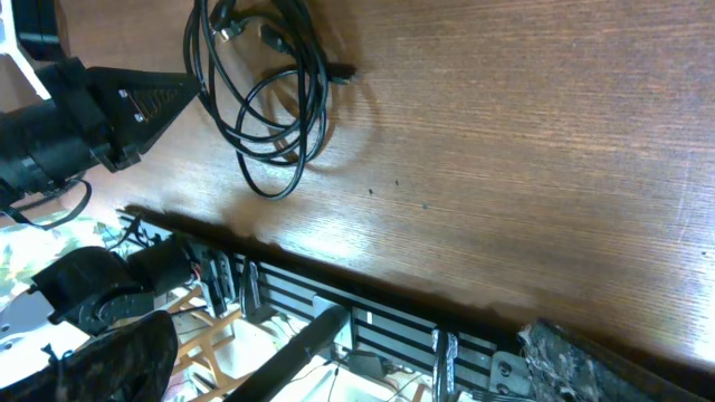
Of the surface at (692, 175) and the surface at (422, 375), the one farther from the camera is the surface at (422, 375).
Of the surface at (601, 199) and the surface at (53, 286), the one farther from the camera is the surface at (53, 286).
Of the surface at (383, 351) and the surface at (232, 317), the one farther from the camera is the surface at (232, 317).
